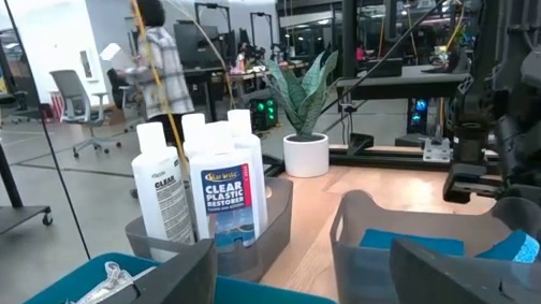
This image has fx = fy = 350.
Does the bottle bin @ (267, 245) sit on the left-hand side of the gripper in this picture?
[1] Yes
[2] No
1
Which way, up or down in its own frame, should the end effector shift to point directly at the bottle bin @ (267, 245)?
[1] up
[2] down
2
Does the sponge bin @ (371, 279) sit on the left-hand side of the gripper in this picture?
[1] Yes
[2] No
2
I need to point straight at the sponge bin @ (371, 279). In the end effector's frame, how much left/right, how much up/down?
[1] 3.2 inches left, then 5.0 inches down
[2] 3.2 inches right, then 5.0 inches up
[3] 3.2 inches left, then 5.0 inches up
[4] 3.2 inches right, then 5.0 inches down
4
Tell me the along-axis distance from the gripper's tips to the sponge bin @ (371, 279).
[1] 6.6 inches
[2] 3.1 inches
1
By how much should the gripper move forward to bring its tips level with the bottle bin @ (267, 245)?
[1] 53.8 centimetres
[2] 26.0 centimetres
2
